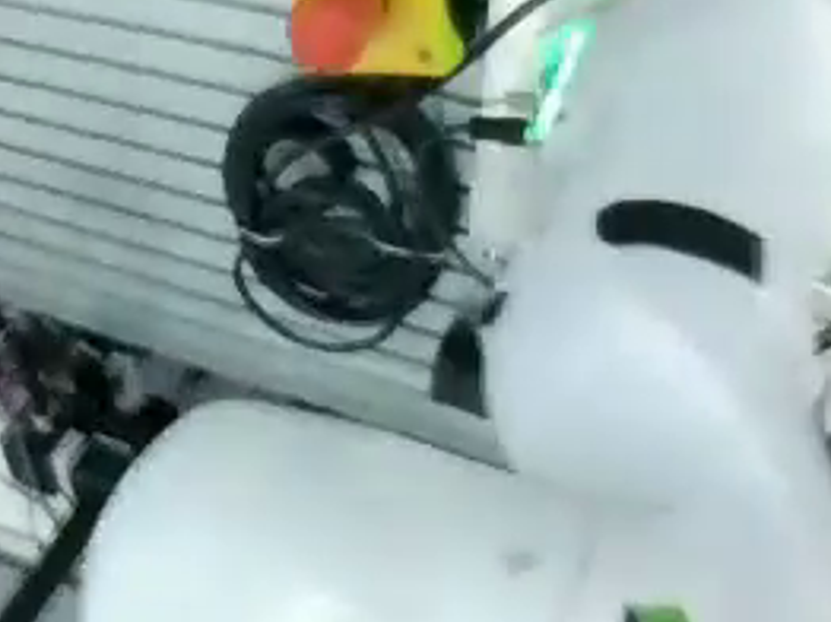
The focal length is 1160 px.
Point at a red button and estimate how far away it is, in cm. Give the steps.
Pixel: (337, 20)
Edge pixels: (290, 22), (382, 22)
Span in pixels = 382 - 290 = 92 px
True span: about 4.1 cm
Depth = focal length * true span / span in pixels = 1160 * 4.1 / 92 = 51.7 cm
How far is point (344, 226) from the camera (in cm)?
67.7
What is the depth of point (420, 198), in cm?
64.2
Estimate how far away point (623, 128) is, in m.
0.432
